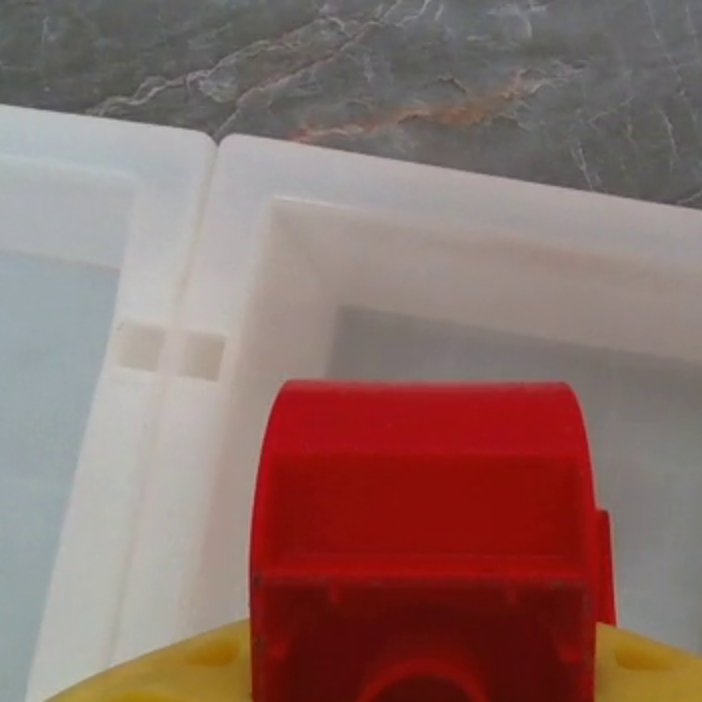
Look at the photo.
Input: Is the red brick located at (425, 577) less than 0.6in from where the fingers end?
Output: no
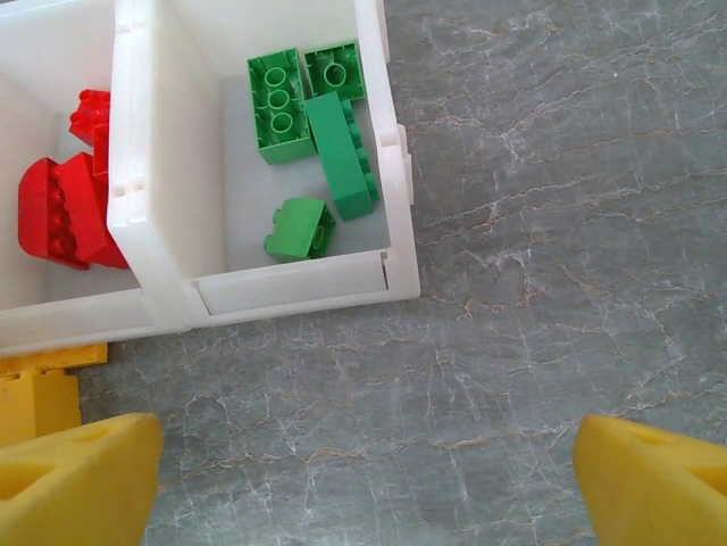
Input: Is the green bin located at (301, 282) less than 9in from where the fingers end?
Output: yes
